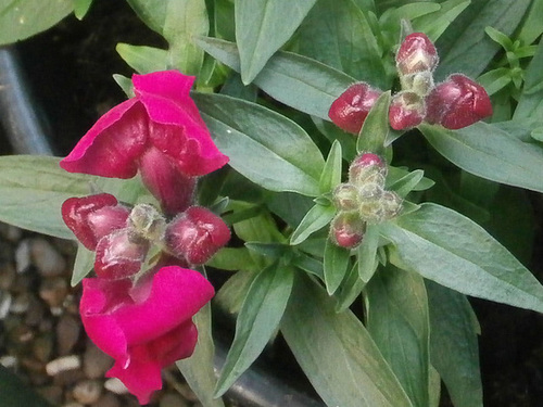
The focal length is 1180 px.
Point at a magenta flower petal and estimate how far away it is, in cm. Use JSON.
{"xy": [144, 322], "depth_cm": 21.2}
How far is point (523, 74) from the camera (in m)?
0.273
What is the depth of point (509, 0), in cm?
27.0
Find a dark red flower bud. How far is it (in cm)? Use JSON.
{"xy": [457, 103], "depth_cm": 23.4}
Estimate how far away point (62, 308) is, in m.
0.369
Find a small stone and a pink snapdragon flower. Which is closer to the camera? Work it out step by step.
Small stone: pixel (67, 333), depth ≈ 36.6 cm
Pink snapdragon flower: pixel (151, 140), depth ≈ 22.4 cm
Depths: 22.4 < 36.6
Closer: pink snapdragon flower
